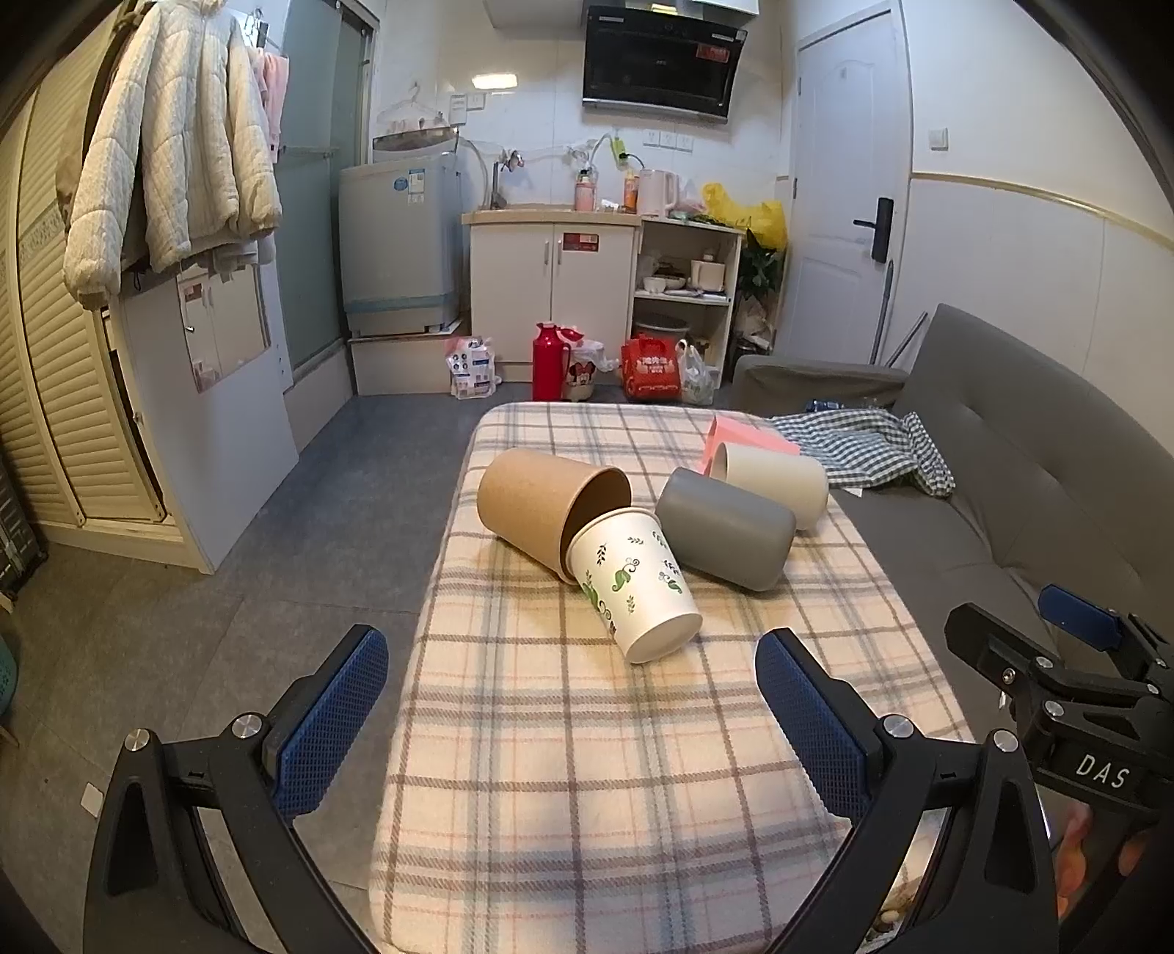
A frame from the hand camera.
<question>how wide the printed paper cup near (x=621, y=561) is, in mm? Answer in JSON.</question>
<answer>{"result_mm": 57}</answer>
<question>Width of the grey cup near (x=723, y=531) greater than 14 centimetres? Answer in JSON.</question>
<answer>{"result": false}</answer>
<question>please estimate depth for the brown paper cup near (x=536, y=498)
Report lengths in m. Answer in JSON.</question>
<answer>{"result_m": 0.299}</answer>
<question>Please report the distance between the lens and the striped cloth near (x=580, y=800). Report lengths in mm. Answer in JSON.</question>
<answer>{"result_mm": 200}</answer>
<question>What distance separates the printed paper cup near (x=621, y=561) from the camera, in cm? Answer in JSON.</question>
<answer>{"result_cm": 26.7}</answer>
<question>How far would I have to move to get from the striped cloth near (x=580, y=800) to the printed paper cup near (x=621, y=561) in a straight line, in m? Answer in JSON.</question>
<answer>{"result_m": 0.140}</answer>
